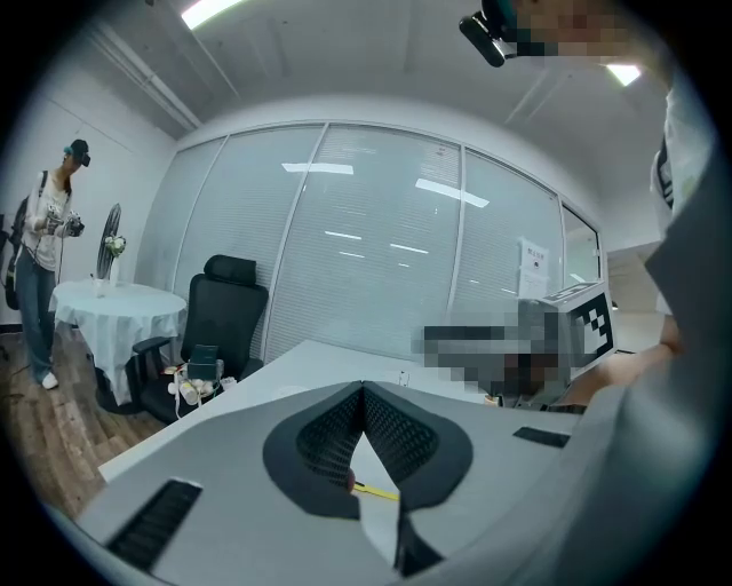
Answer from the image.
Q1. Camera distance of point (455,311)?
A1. Roughly 1.011 meters from the viewpoint.

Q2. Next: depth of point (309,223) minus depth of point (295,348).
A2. That's about 0.226 meters.

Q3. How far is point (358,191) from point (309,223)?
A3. 0.387 meters

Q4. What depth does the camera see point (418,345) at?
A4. Estimated at 1.005 meters.

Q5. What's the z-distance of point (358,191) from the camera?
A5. That's 1.045 meters.

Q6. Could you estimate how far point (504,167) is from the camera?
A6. 1.044 meters from the camera.

